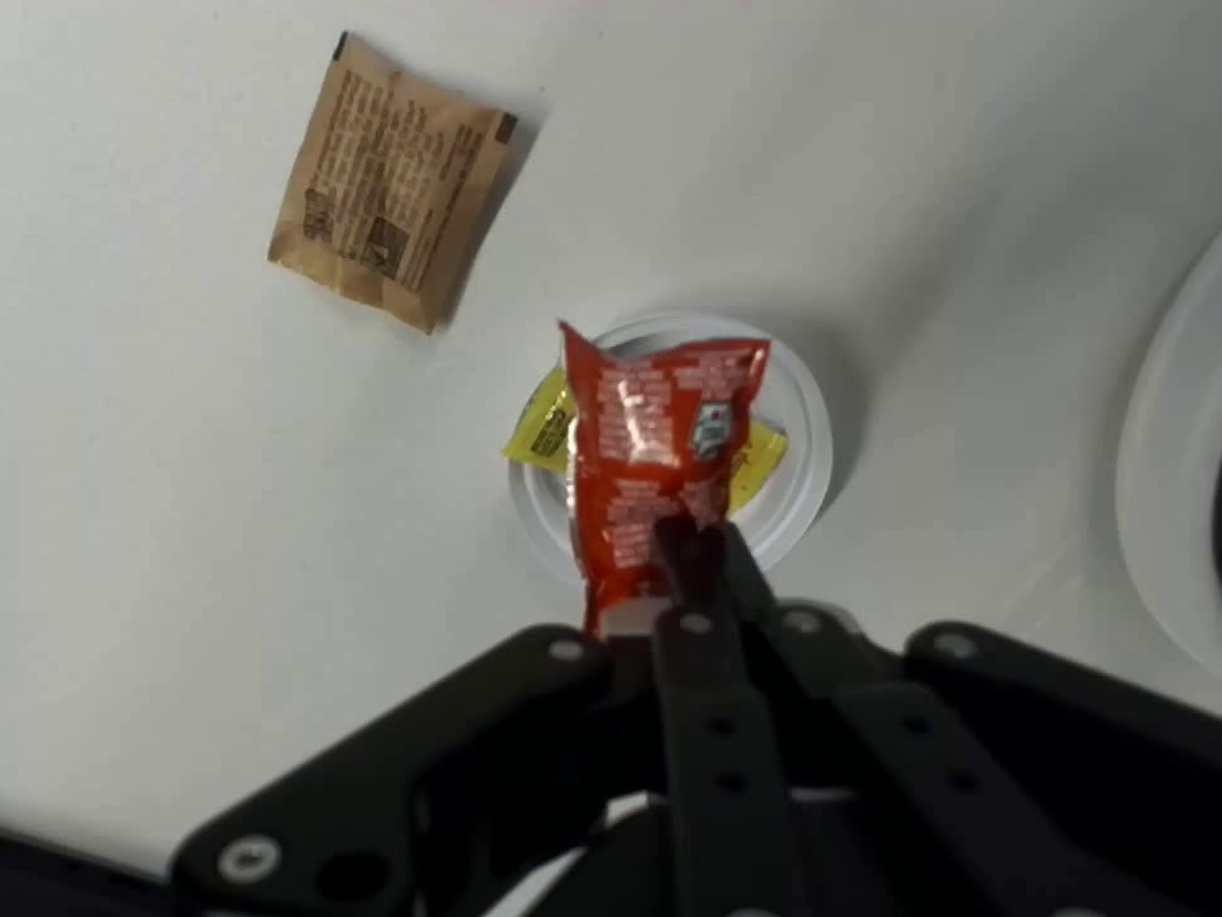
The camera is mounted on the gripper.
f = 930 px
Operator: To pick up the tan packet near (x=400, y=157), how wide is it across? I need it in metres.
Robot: 0.049 m
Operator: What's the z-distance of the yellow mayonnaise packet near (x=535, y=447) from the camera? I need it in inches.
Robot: 10.4 in
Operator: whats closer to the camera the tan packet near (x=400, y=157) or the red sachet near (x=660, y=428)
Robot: the red sachet
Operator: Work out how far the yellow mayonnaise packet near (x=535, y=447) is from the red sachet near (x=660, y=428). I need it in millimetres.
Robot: 117 mm
